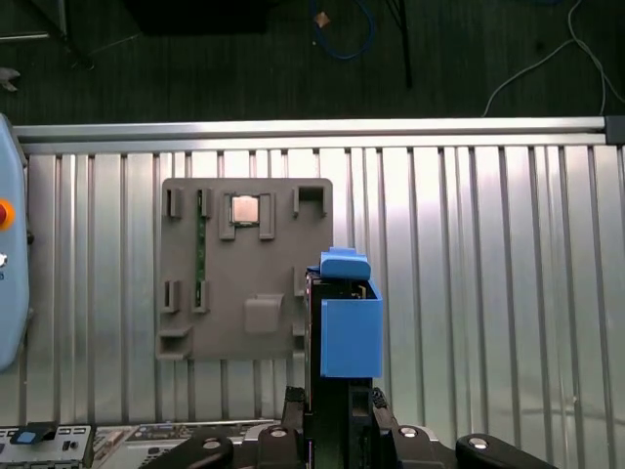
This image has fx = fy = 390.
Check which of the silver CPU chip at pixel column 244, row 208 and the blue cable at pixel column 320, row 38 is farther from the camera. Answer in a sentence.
Between the blue cable at pixel column 320, row 38 and the silver CPU chip at pixel column 244, row 208, the one that lies farther from the camera is the blue cable.

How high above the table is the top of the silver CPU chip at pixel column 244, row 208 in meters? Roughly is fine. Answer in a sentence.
The top of the silver CPU chip at pixel column 244, row 208 is 0.02 meters above the table.

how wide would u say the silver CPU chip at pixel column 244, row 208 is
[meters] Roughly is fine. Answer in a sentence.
The physical width of the silver CPU chip at pixel column 244, row 208 comes out to 0.03 meters.

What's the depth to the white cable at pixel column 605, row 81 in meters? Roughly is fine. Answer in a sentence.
Measured from the camera, the white cable at pixel column 605, row 81 is 1.38 meters away.

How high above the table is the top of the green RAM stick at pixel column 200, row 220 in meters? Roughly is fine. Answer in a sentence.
Measured up from the table, the highest point of the green RAM stick at pixel column 200, row 220 is at 0.03 meters.

